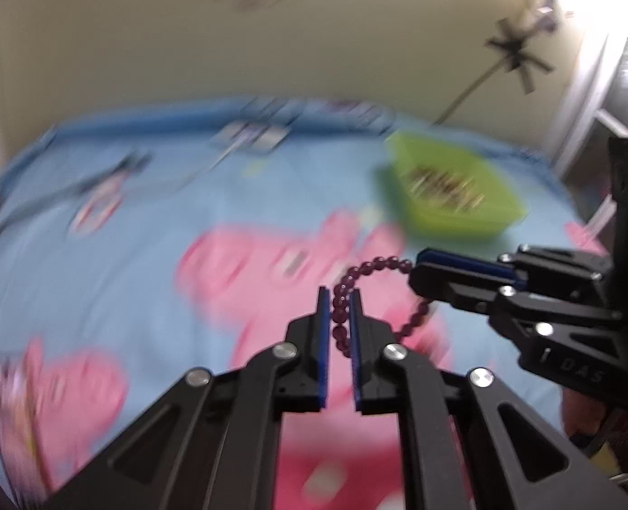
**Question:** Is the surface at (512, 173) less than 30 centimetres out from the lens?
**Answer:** no

